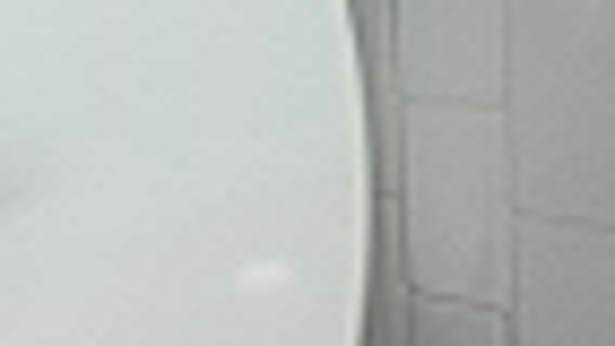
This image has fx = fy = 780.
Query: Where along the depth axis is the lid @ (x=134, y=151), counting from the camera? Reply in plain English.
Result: In this image, the depth of the lid @ (x=134, y=151) is roughly 37.4 centimetres.
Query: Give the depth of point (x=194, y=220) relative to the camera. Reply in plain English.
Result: Looking through the camera, point (x=194, y=220) is about 41.6 centimetres away.
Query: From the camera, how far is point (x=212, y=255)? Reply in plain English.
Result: Point (x=212, y=255) is at a depth of 42.9 centimetres.
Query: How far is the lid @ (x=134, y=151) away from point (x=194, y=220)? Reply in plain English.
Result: The vector from the lid @ (x=134, y=151) to point (x=194, y=220) has a length of 6.0 centimetres.
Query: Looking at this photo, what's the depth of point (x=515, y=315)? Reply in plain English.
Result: The camera is separated from point (x=515, y=315) by 60.2 centimetres.
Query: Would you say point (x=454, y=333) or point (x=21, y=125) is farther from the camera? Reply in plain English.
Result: Of the pair point (x=454, y=333) and point (x=21, y=125), the one farther out is point (x=454, y=333).
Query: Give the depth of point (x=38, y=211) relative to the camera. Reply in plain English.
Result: Seen from the camera, point (x=38, y=211) lies at a depth of 32.9 centimetres.
